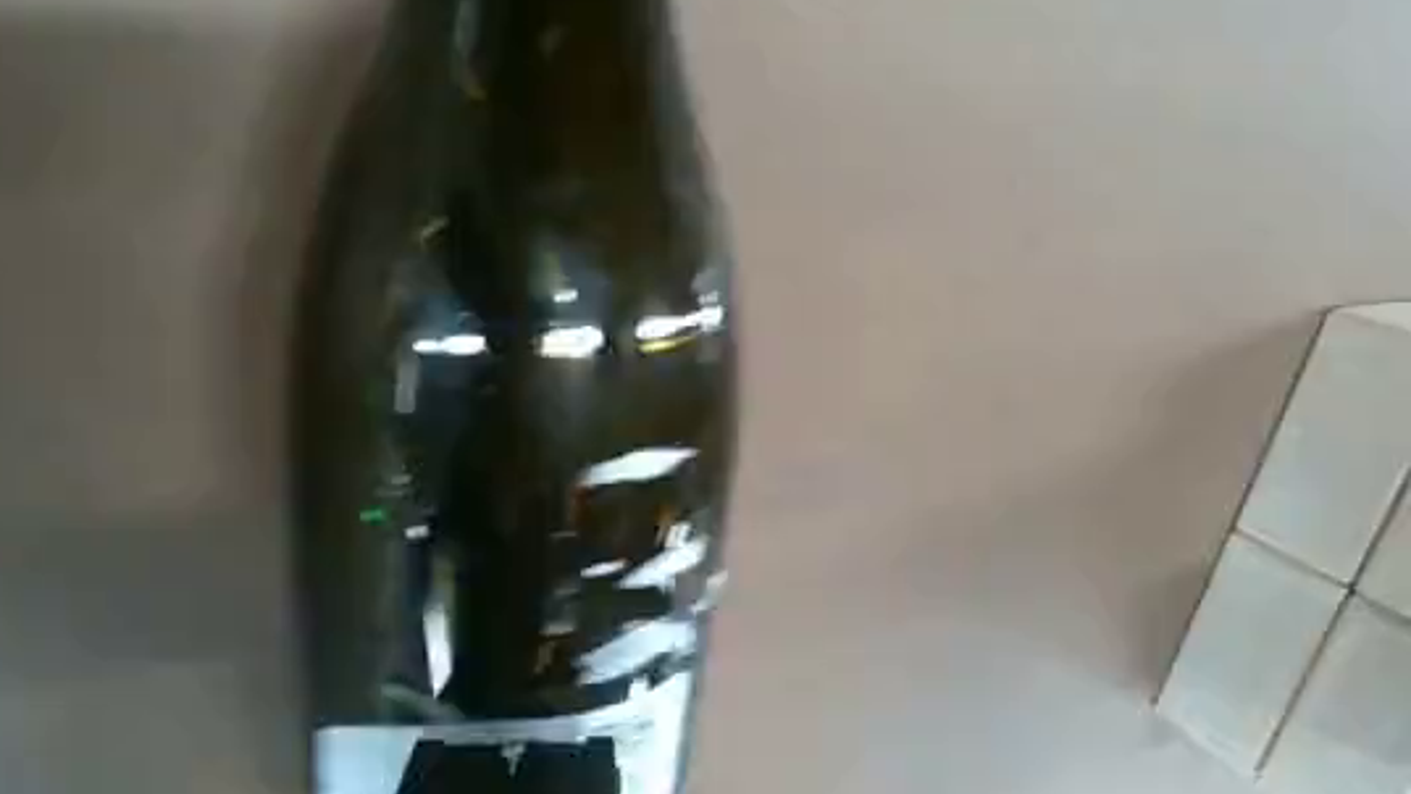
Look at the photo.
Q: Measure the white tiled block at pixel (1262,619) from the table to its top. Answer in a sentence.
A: It's 4.3 cm tall.
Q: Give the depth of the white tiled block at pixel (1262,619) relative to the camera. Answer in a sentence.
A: It's roughly 42.3 cm from the lens.
